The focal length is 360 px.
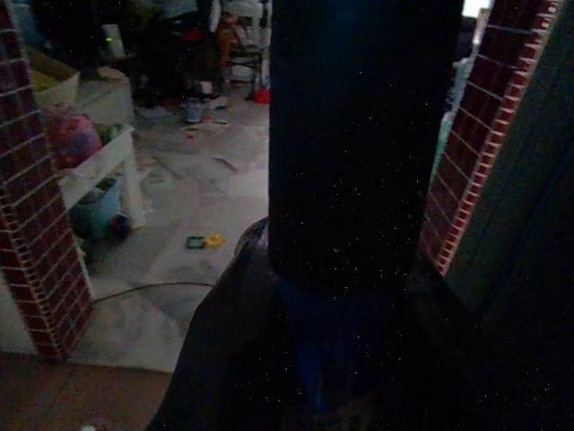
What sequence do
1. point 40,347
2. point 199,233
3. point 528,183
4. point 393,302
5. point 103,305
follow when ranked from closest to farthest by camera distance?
1. point 393,302
2. point 528,183
3. point 40,347
4. point 103,305
5. point 199,233

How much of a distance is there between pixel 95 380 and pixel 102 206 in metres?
0.59

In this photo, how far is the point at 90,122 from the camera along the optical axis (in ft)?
3.38

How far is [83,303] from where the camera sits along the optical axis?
38.50 inches

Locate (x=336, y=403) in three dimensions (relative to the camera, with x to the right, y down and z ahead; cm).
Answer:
(0.9, 3.4, 6.5)

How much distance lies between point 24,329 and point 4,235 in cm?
29.1

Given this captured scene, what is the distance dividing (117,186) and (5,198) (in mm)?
608

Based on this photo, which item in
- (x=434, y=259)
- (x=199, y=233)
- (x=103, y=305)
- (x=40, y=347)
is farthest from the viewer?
(x=199, y=233)

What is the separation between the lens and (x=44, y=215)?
0.79 m

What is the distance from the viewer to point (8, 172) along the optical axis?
2.232ft

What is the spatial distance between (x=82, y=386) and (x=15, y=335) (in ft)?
0.68

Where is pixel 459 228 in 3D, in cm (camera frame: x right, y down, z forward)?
(32.5, 3.0, 68.9)

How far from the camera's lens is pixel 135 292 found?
1.12 meters

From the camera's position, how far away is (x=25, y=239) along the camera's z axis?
29.04 inches

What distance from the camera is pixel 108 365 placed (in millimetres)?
920

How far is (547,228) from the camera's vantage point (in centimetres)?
62.4

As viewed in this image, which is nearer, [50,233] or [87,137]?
[50,233]

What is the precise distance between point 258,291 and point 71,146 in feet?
3.53

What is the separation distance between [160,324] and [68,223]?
0.37 metres

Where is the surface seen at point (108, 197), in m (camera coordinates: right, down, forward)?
(-0.629, -0.053, 1.270)

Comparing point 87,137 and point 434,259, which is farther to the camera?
point 87,137

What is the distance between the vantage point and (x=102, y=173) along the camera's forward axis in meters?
1.08
